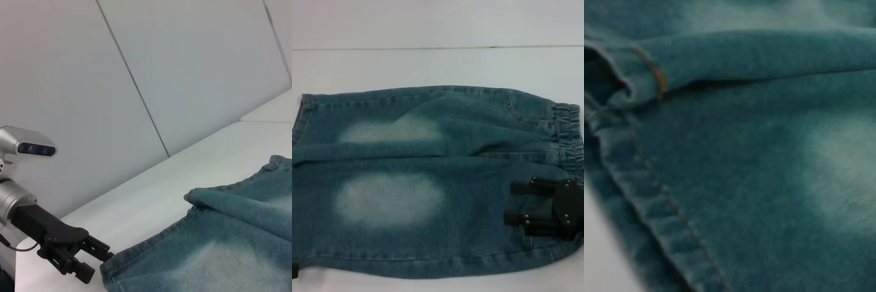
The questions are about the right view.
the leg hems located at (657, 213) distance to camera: 8.7 inches
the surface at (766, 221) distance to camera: 9.4 inches
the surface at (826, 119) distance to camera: 11.9 inches
